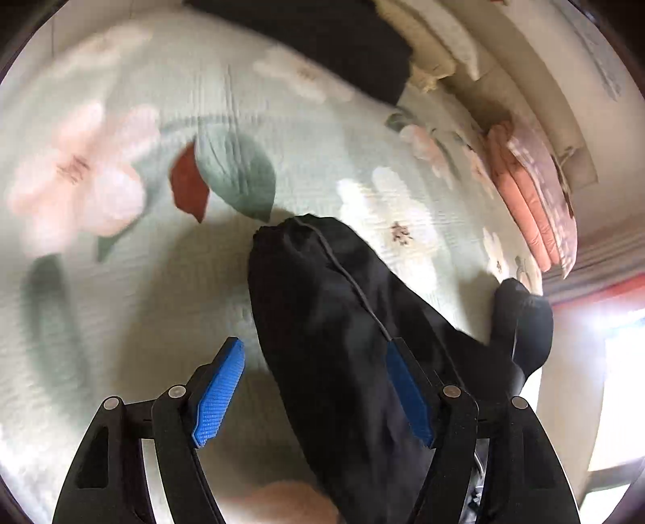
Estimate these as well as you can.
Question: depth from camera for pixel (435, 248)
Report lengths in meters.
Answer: Pixel (435, 248) sits about 0.402 m away.

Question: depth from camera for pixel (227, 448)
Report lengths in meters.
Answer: Pixel (227, 448) sits about 0.172 m away.

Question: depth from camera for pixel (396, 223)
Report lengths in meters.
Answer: Pixel (396, 223) sits about 0.364 m away.

